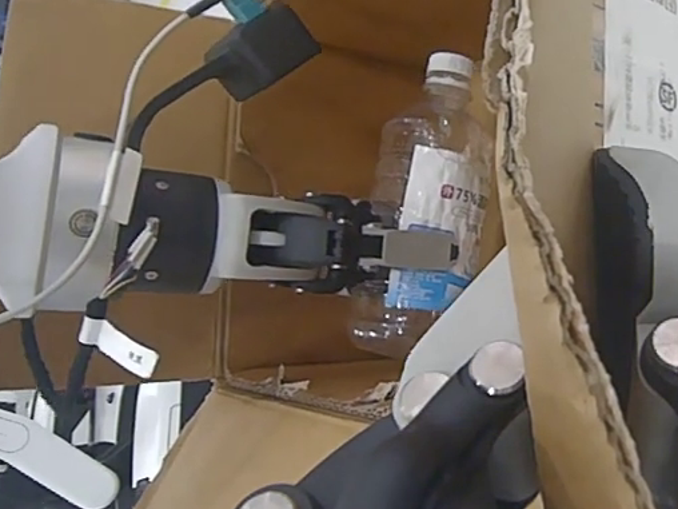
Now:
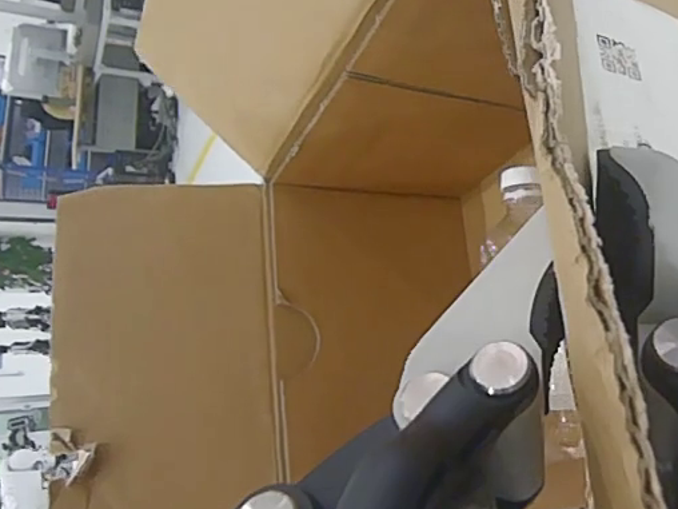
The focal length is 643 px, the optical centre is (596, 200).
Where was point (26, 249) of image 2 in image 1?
out of view
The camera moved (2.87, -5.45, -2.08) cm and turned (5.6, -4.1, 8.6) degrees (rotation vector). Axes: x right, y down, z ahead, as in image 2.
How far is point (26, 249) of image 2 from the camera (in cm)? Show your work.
Same point in image 1: out of view, so can't triangulate
Depth by eye ≈ 501.8 cm
